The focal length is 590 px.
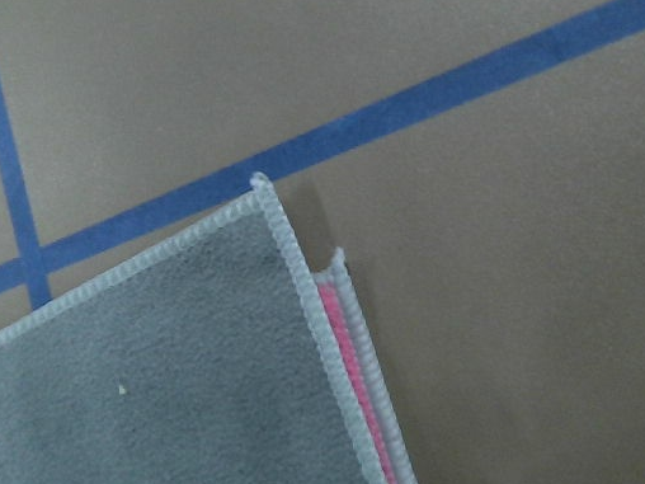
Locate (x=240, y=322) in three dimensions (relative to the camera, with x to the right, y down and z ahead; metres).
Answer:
(-0.025, 0.025, 0.181)

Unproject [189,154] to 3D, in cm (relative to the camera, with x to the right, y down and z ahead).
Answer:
(-4.3, -2.8, 19.1)

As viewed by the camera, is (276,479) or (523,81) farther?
(276,479)

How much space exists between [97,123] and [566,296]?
16.2cm

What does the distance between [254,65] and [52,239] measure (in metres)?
0.097

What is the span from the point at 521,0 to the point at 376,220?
6.9 cm

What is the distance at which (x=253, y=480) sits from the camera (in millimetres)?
177

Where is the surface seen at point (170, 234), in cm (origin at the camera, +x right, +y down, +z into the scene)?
(-5.0, -0.2, 19.3)

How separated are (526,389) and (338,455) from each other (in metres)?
0.056

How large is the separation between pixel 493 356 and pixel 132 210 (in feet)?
0.410

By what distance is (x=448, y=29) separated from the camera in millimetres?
161

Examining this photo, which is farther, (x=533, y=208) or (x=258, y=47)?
(x=258, y=47)

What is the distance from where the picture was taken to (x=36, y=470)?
0.686 ft

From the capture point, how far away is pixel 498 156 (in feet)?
0.507

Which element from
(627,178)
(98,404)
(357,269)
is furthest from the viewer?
(98,404)

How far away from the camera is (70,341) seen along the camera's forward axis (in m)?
0.206

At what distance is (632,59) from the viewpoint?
0.471 ft

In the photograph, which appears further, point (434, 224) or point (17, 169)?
point (17, 169)

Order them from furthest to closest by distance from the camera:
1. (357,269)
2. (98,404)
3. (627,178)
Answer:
(98,404) → (357,269) → (627,178)

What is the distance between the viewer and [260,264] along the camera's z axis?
17.8cm

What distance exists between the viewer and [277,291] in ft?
0.578

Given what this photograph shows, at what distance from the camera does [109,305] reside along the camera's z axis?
20.0 cm

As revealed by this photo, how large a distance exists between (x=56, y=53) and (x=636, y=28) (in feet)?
0.614
